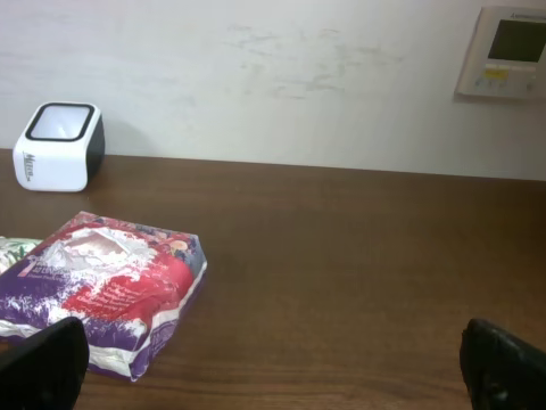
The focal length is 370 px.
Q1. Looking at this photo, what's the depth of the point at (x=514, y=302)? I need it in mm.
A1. Approximately 378mm.

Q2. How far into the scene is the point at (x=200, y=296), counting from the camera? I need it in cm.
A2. Approximately 34.5cm.

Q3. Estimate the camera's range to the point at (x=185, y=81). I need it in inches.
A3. Approximately 22.1in.

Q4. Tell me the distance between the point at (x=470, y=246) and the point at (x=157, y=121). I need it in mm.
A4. Approximately 487mm.

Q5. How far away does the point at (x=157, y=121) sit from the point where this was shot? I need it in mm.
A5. Approximately 588mm.

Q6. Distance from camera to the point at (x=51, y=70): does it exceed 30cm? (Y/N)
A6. Y.

